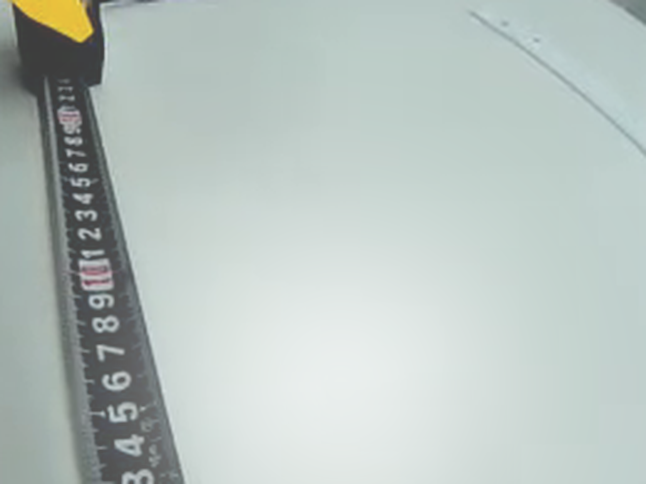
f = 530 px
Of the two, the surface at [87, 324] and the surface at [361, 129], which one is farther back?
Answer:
The surface at [361, 129]
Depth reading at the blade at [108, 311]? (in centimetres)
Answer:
14.8 cm
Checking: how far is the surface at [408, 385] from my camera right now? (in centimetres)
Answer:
16.9 cm
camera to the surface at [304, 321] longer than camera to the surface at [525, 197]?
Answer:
No
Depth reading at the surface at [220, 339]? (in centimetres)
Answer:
16.5 cm
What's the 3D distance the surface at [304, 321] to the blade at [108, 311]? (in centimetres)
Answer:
6.6 cm
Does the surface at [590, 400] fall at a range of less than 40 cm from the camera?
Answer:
Yes
